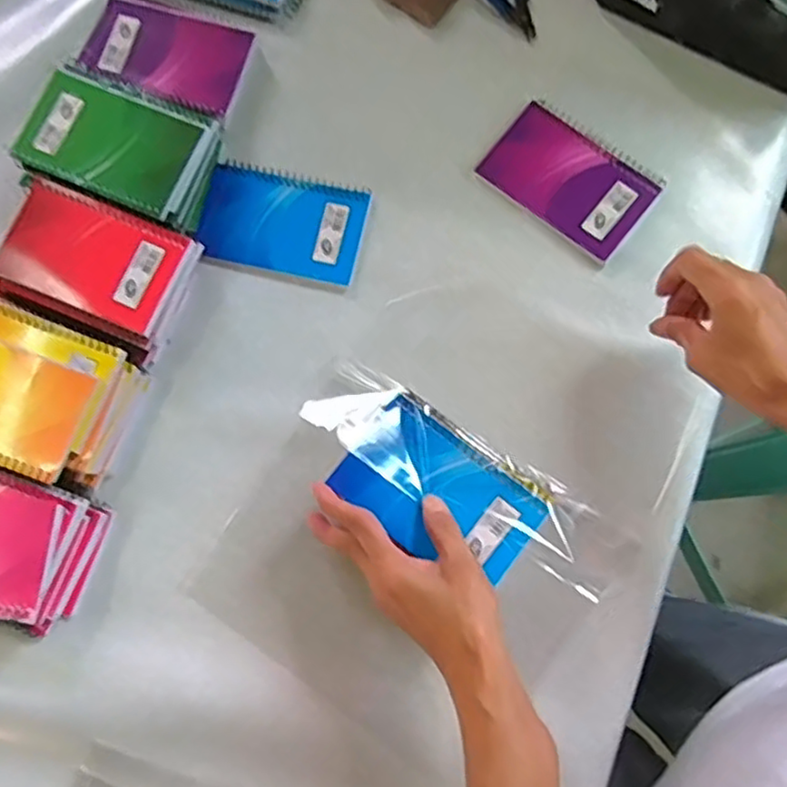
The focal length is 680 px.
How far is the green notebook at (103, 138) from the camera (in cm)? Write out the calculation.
Edges: (29, 116), (207, 183)
Actual size ≈ 14.7 cm
Apparent size = √((207 − 29)² + (183 − 116)²) = 190 px
Depth = focal length × actual size ÷ apparent size = 680 × 14.7 ÷ 190 = 52.6 cm
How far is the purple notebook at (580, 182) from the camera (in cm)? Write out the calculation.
Edges: (503, 133), (635, 228)
Actual size ≈ 12.8 cm
Apparent size = √((635 − 503)² + (228 − 133)²) = 163 px
Depth = focal length × actual size ÷ apparent size = 680 × 12.8 ÷ 163 = 53.4 cm
